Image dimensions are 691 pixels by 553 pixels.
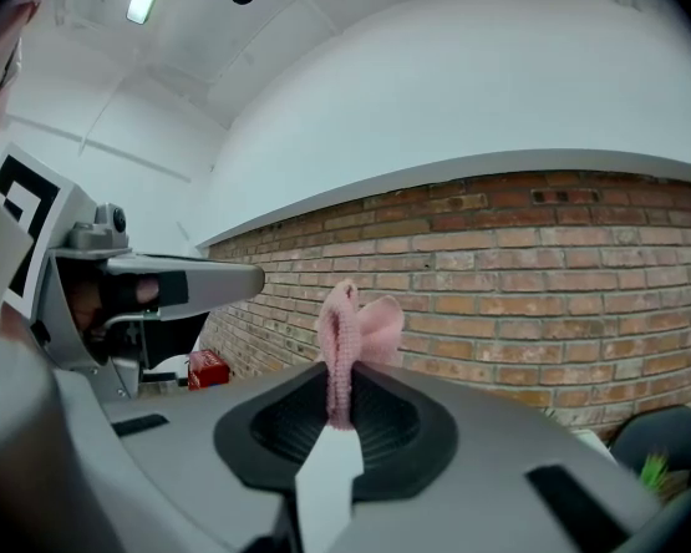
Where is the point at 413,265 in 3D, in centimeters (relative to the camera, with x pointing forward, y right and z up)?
(54.4, 20.5, 3.1)

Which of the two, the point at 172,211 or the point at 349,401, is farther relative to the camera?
the point at 172,211

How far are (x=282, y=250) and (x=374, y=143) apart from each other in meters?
0.645

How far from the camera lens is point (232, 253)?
1.274 meters

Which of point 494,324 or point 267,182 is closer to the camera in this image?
point 494,324

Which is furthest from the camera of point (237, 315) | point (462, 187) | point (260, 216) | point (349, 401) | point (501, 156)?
point (237, 315)

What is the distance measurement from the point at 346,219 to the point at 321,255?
176 millimetres

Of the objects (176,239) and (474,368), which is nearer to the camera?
(474,368)

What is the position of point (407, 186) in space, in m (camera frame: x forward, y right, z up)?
(0.528, 0.193, 0.276)

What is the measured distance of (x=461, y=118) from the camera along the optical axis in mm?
361

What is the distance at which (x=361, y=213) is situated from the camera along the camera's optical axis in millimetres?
673

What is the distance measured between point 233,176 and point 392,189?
1268mm

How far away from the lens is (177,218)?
4.736 ft

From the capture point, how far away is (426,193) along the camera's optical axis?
54.4 cm

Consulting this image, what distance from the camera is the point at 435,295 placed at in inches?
19.61

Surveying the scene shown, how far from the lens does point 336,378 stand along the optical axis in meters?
0.099

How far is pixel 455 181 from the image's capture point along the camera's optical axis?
1.622 ft

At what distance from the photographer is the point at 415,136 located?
1.421 feet

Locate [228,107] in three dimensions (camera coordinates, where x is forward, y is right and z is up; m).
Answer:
(1.514, -1.382, 1.990)

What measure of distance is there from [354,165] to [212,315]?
155.3cm

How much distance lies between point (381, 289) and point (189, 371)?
5.020 feet

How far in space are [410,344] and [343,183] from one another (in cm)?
52.8

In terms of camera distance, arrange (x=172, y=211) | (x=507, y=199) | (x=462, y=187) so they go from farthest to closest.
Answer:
1. (x=172, y=211)
2. (x=462, y=187)
3. (x=507, y=199)
